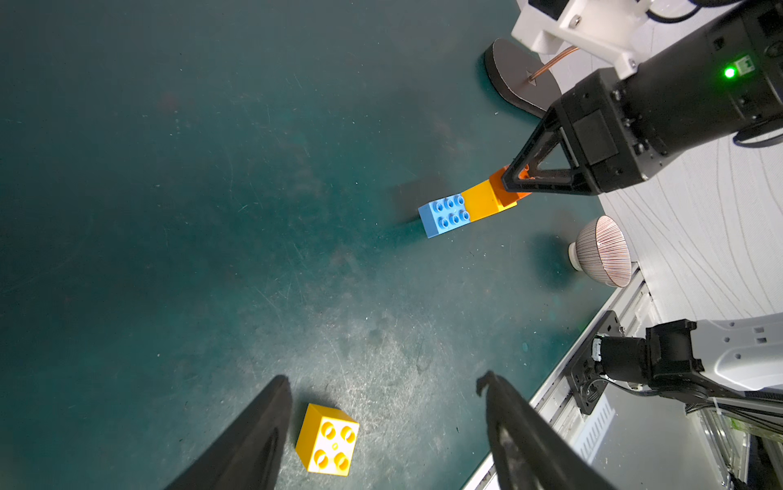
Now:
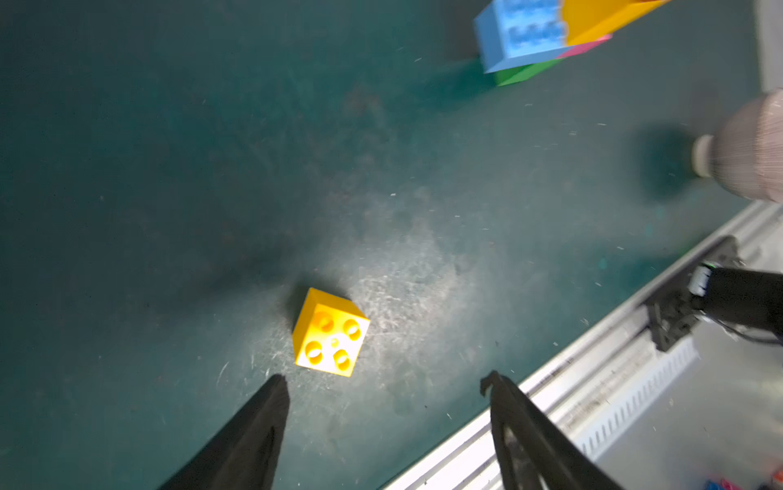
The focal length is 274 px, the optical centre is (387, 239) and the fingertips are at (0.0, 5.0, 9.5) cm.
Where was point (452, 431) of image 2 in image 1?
out of view
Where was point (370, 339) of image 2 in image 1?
[357, 442]
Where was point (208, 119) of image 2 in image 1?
[238, 284]
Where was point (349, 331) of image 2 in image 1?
[346, 436]
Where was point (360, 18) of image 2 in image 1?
[338, 204]
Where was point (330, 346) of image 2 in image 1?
[332, 451]
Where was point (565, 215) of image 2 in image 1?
[490, 313]
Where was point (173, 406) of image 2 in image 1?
out of view
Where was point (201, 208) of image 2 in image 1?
[229, 351]
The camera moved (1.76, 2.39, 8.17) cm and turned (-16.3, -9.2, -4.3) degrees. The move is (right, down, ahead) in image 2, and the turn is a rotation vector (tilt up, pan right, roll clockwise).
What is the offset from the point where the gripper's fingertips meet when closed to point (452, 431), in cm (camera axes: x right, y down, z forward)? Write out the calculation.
In image 1: out of view, so can't triangulate
Estimated depth ~ 22.7 cm
Right of the camera ~ 5.4 cm
Down from the camera ~ 14.9 cm
Offset = (right, down, depth) - fingertips = (5.4, 14.9, 22.7) - (0.0, 5.0, 9.5) = (5.4, 9.9, 13.2) cm
Between the fingers? no
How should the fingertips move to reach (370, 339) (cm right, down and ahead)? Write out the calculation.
In image 1: (357, 442)
Lens distortion: small
With the camera's turn undone = (357, 442) rotated by (16.3, 9.2, 4.3) degrees = (392, 338)
Disparity in x = 392 - 370 = 22 px
Pixels from centre = 392 - 387 = 5 px
Depth = (focal length * move right - pixels from centre * move ahead) / disparity = (274 * 1.76 - 5 * 8.17) / 22 = (482.24 - 40.85) / 22 = 441.39 / 22 = 20.1 cm
Right of the camera ~ -1.2 cm
Down from the camera ~ 6.8 cm
Offset = (right, down, depth) - fingertips = (-1.2, 6.8, 20.1) - (0.0, 5.0, 9.5) = (-1.2, 1.8, 10.6) cm
Between the fingers? no
